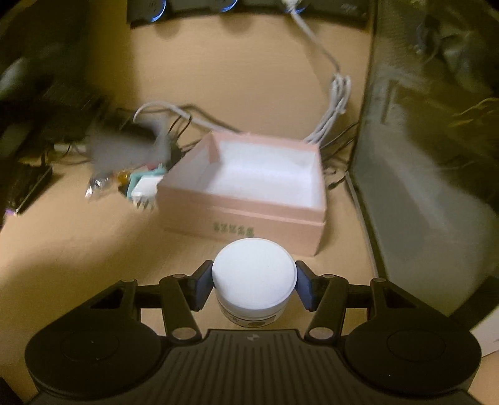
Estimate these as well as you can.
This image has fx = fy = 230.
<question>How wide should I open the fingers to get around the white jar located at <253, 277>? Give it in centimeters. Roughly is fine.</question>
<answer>Around 5 centimeters</answer>
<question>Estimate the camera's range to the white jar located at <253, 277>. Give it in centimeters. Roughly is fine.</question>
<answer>Around 12 centimeters</answer>
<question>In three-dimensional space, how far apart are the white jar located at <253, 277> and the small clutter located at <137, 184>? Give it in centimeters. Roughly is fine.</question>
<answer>Around 30 centimeters</answer>
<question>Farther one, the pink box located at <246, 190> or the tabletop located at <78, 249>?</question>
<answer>The pink box</answer>
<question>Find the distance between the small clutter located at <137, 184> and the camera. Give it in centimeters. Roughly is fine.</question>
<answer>Around 34 centimeters</answer>
